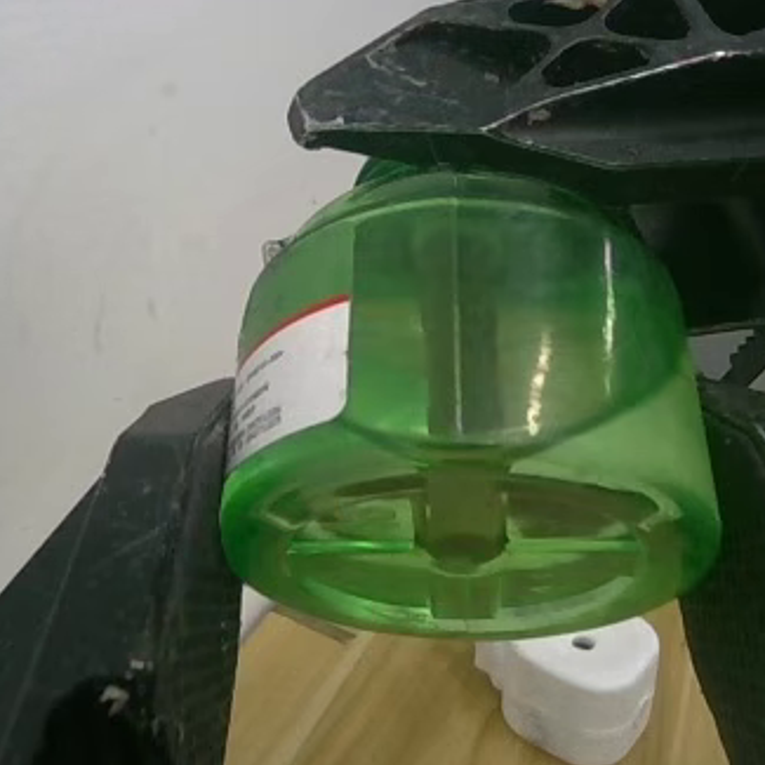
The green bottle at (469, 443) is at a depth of 67 millimetres.
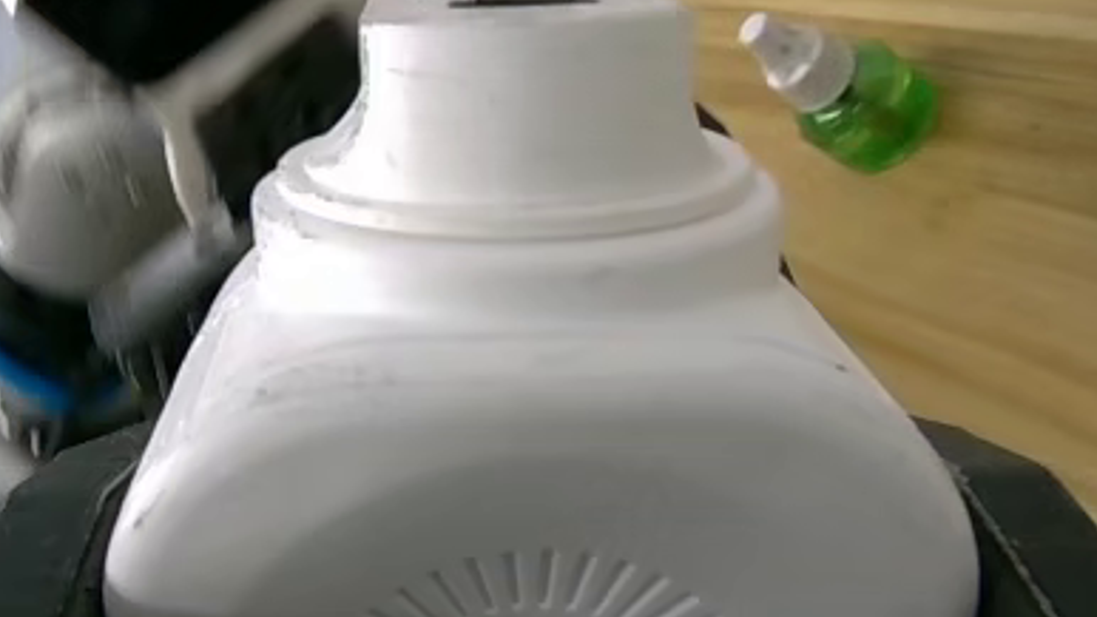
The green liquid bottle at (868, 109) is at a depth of 395 millimetres.
